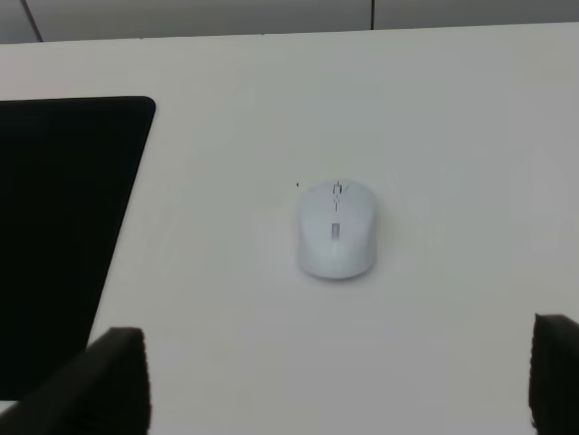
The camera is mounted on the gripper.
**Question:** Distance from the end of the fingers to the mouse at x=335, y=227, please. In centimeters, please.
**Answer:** 34.0cm

